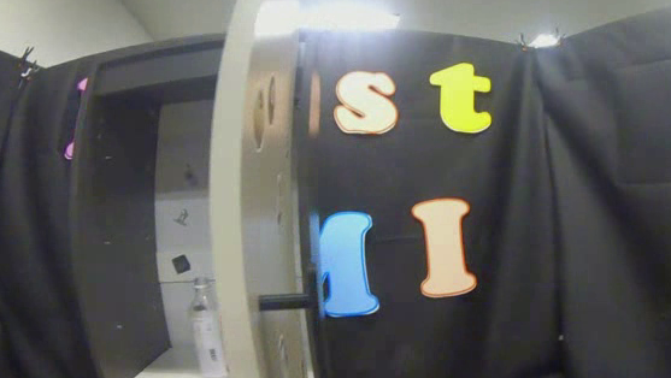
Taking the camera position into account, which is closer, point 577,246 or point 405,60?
point 577,246

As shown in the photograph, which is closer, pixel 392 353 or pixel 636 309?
pixel 636 309

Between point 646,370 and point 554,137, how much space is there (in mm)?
787

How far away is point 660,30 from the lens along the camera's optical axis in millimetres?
725

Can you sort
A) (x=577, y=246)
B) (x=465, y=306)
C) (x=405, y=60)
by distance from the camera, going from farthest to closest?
(x=405, y=60) → (x=465, y=306) → (x=577, y=246)

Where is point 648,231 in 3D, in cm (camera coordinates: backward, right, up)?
(-65.9, 69.8, -7.7)

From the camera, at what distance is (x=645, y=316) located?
61.2cm

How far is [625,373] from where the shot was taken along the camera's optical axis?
60.1 centimetres

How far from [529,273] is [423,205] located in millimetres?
379

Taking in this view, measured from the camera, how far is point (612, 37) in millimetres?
883

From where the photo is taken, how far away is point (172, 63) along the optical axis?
1.865 feet

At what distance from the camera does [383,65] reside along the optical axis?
45.99 inches

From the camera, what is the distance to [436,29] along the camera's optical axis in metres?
1.33

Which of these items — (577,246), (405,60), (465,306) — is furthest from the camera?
(405,60)

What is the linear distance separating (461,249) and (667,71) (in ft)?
2.71

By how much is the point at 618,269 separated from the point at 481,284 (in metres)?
0.40

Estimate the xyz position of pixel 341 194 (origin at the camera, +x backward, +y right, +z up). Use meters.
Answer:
(-1.012, 0.015, -0.015)

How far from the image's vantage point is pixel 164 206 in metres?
0.70

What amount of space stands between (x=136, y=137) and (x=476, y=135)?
93.2cm

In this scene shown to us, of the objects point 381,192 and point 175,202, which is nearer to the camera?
point 175,202

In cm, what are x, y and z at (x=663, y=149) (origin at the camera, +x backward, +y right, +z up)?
(-66.6, 74.2, 15.3)

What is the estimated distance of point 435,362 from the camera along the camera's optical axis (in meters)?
0.92

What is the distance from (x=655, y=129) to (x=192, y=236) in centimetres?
106.7
